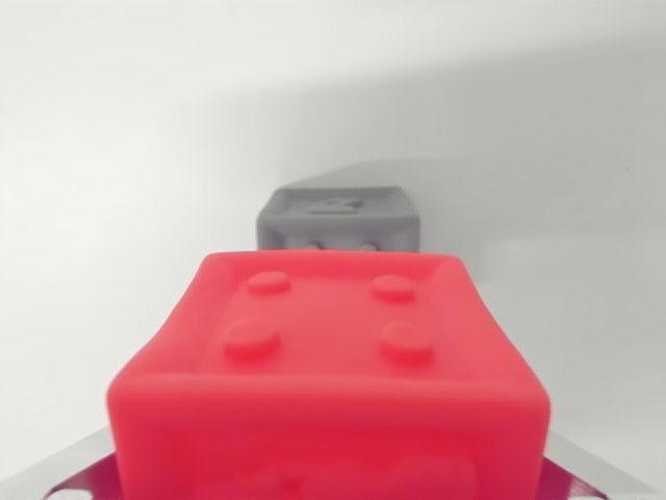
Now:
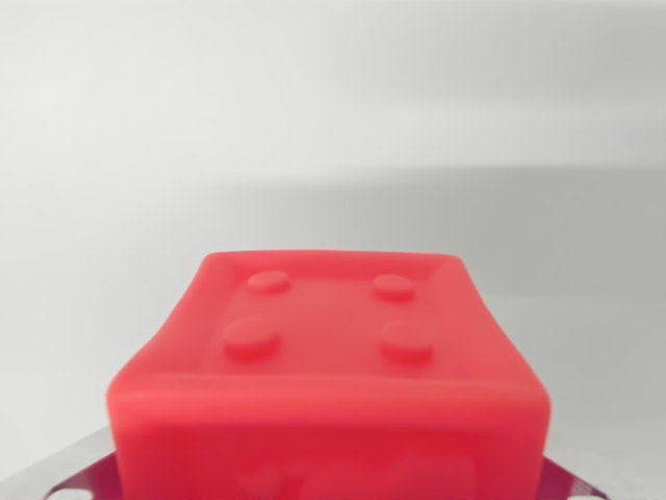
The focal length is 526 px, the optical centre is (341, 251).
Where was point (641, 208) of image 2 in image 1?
out of view
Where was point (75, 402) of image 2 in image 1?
out of view
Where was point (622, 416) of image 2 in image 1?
out of view
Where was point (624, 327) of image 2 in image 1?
out of view
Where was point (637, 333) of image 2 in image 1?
out of view
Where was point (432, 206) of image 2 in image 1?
out of view
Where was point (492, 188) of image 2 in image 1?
out of view
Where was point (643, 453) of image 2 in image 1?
out of view
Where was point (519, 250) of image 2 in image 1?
out of view
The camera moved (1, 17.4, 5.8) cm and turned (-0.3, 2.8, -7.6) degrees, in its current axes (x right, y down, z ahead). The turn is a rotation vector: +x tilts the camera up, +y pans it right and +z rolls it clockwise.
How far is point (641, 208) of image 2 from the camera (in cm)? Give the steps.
Same point in image 1: out of view, so can't triangulate
Depth by eye ~ 22.3 cm
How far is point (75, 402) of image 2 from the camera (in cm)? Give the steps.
Same point in image 1: out of view, so can't triangulate
Depth by eye ~ 25.1 cm
